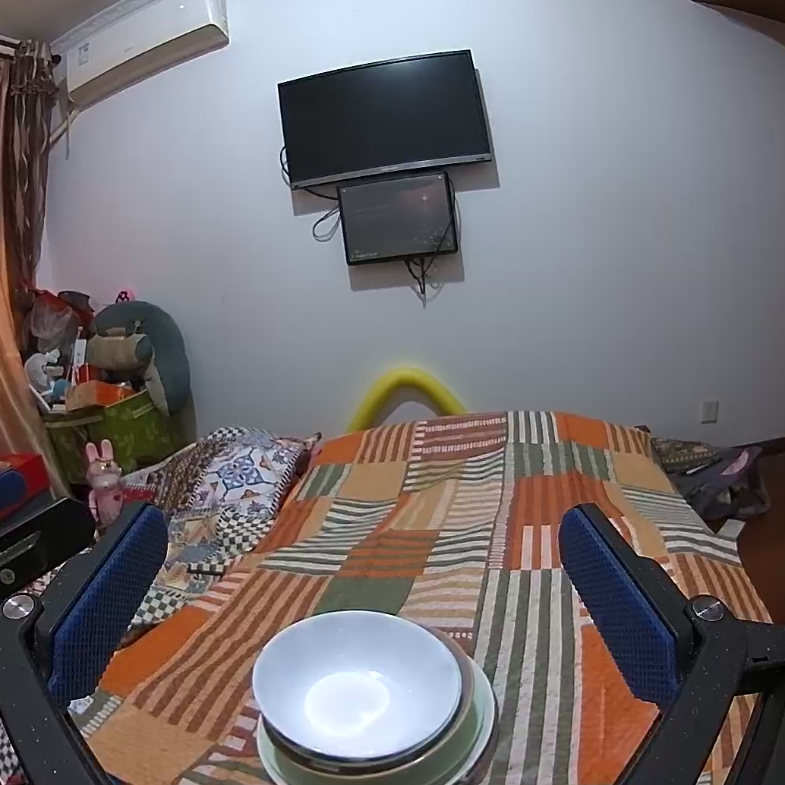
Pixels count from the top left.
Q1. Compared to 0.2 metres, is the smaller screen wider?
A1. yep

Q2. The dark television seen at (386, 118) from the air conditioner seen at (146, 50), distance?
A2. Just about 1.11 metres.

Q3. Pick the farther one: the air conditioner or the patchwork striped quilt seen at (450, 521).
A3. The air conditioner is more distant.

